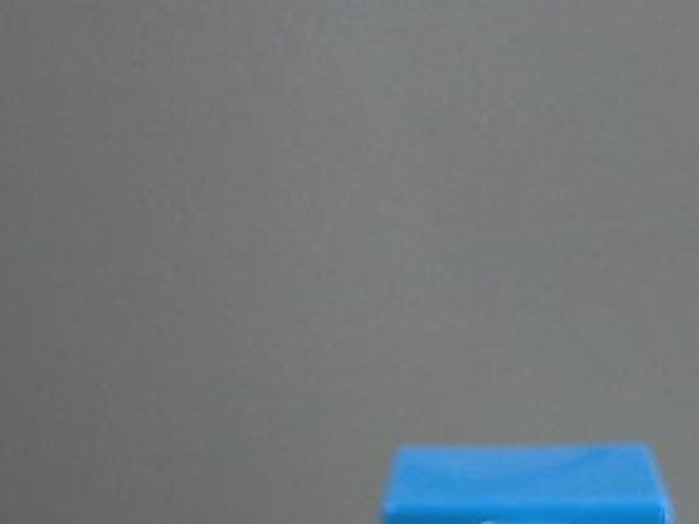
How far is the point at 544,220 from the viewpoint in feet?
1.29

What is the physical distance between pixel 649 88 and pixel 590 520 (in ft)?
1.02

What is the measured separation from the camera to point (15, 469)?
1.045 feet

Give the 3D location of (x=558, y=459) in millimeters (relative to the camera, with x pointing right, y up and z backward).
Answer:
(27, -26, -145)

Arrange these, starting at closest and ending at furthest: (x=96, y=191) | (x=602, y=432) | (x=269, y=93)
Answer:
(x=96, y=191)
(x=269, y=93)
(x=602, y=432)

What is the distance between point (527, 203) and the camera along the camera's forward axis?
0.39m

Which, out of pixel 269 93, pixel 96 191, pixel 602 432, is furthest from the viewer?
pixel 602 432

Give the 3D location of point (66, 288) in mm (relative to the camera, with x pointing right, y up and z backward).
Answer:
(-80, -8, -332)

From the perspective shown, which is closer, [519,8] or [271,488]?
[271,488]

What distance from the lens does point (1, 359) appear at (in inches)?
12.69

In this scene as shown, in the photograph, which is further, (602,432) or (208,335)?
(602,432)

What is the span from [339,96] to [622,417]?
0.15 m

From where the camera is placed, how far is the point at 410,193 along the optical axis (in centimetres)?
37.6

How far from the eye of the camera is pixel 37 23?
0.34 metres

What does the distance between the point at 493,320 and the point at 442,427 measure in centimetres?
4.1

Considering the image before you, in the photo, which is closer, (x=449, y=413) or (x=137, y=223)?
(x=137, y=223)

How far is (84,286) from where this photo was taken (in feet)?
1.09

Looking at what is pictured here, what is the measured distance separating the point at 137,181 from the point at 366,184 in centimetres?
7.3

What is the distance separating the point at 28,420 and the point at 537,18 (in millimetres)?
219

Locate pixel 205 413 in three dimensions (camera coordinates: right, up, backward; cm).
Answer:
(-4.3, -4.5, -34.0)

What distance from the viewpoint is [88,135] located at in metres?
0.34

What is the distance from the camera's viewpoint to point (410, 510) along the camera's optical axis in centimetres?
13.4

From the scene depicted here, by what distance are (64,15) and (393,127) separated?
105 millimetres
